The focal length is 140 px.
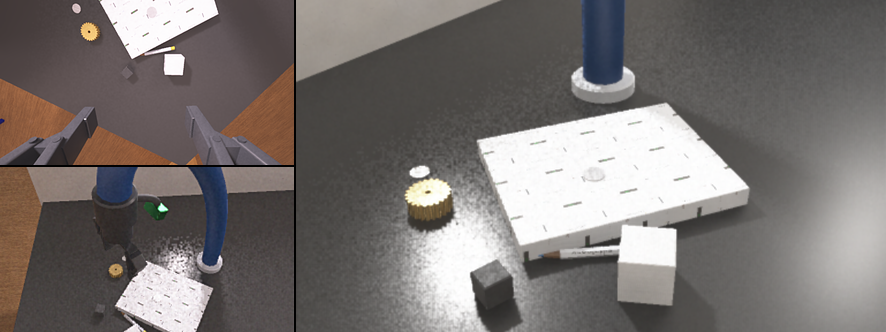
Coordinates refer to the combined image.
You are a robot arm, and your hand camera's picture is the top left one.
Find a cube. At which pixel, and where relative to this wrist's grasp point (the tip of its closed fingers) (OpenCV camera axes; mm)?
(127, 72), offset (-52, -62, 275)

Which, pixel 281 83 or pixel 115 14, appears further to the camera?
pixel 281 83

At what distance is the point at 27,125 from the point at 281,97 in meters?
3.023

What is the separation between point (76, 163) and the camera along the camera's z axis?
1985 millimetres

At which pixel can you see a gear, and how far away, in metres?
(90, 31), 0.387 metres

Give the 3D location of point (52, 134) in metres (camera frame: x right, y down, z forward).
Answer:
(-1.260, 0.692, 1.799)

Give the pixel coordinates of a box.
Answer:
[157,27]

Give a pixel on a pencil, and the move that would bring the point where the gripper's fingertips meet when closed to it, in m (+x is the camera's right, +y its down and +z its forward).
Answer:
[158,51], offset (0.039, -0.122, 0.266)

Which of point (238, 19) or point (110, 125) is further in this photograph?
point (110, 125)

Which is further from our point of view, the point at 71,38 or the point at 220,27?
the point at 71,38

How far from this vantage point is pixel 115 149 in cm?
183.7

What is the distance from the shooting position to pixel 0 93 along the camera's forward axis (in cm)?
160.1

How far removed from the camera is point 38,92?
0.478 meters

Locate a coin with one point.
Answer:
(151,12)

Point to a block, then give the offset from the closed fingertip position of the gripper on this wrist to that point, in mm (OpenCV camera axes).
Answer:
[173,64], offset (78, -80, 238)

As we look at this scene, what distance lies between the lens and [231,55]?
395 mm

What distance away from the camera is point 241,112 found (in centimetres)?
46.3

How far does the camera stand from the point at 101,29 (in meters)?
0.388

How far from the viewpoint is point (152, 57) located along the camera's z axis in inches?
16.11

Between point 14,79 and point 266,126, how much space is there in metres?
2.211

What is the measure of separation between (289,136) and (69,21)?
2419 millimetres

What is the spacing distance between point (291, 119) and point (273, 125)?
18.5 cm

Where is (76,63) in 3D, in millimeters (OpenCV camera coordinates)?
(-223, -62, 429)
